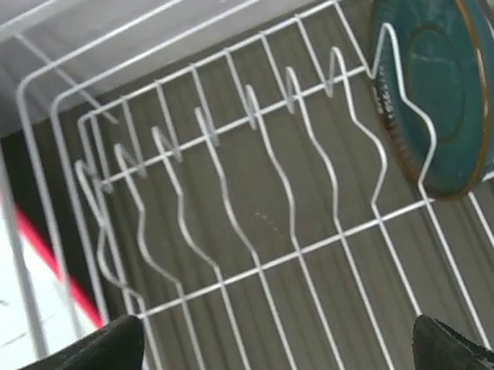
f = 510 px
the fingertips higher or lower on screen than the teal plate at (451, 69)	lower
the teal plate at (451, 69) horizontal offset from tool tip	92 millimetres to the right
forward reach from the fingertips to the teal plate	172 millimetres
